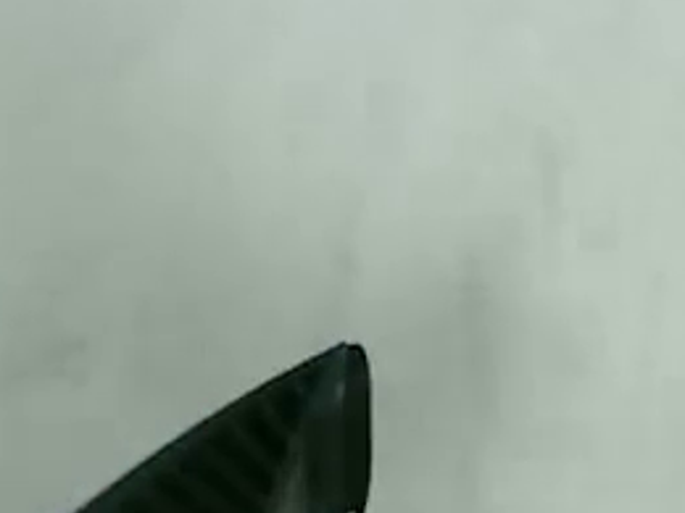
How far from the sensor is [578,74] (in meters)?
0.217

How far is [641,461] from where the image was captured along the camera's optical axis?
20.3 centimetres

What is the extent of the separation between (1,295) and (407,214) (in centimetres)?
8.1

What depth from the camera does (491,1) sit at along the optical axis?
0.732ft

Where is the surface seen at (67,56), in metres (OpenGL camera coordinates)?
(-0.056, 0.041, -0.244)

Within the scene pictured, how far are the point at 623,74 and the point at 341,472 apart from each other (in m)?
0.114

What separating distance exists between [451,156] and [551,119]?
2.0 centimetres

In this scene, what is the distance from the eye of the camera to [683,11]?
21.4 centimetres

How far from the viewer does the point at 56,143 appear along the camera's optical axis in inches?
9.48

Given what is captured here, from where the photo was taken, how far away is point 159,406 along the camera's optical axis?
22.3 cm

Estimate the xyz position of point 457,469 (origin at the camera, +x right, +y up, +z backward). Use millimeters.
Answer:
(20, -37, -209)

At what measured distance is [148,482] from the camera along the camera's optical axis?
112 mm

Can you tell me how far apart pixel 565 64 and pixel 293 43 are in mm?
53

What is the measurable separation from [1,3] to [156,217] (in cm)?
5.9

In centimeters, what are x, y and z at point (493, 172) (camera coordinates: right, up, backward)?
(2.8, 1.6, -21.9)

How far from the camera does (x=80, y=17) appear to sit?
245mm

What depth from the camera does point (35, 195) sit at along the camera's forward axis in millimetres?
240

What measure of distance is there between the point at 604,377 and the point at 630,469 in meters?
0.016
